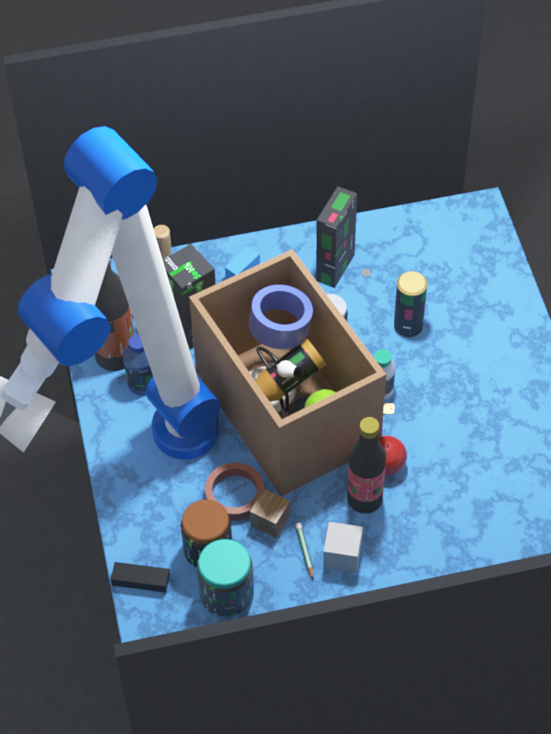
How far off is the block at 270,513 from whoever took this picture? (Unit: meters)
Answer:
2.79 m
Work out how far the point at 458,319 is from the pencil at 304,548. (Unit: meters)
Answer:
0.55 m
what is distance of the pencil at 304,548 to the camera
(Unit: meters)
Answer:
2.79 m
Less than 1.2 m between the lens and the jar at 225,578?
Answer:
no
